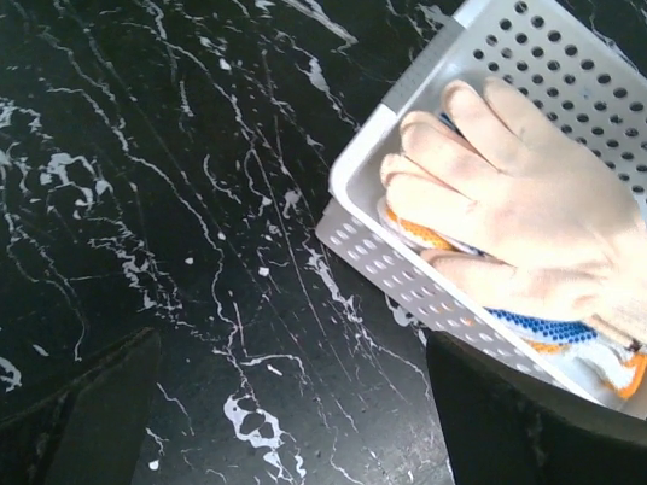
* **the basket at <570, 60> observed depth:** 32.0cm
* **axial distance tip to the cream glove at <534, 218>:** 14.7cm
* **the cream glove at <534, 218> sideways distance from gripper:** right 15.5cm
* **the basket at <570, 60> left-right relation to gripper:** right
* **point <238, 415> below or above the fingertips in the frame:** below
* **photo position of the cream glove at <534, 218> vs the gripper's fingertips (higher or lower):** higher
